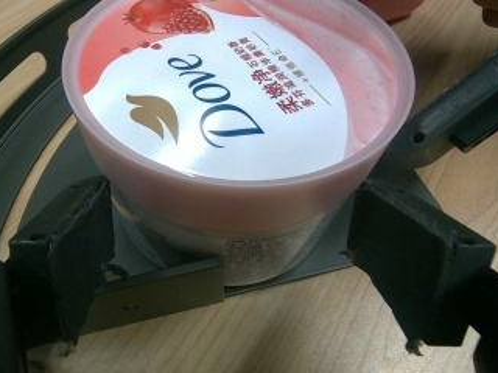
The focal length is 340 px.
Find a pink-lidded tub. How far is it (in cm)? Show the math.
Location: (240, 97)
Edge pixels: (87, 142), (386, 142)
Apparent span = 386 − 87 = 299 px
Physical span ≈ 6.5 cm
Distance = focal length × physical span / apparent span = 340 × 6.5 / 299 = 7.4 cm
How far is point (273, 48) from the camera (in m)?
0.087
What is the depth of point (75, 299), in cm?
7.2
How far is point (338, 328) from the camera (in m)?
0.122
